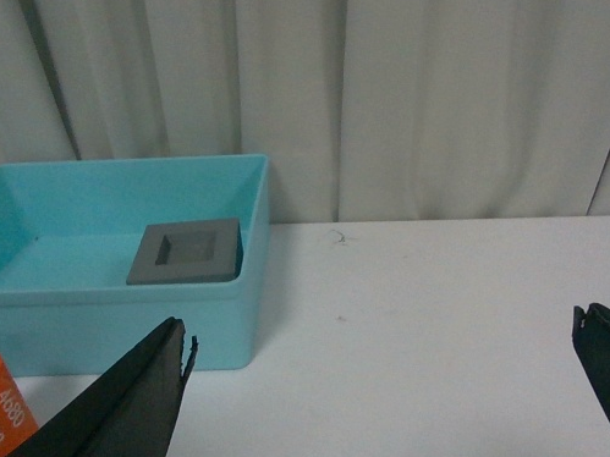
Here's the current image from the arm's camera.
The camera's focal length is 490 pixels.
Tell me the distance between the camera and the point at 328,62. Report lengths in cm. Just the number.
50.6
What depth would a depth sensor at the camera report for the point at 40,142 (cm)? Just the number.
56.6
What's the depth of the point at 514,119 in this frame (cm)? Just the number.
53.9
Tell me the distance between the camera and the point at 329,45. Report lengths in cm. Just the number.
49.6
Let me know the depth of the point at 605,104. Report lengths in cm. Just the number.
50.9
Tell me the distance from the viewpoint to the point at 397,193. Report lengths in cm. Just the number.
59.5
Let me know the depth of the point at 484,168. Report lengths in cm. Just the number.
57.9
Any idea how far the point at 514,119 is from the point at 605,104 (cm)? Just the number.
9.5
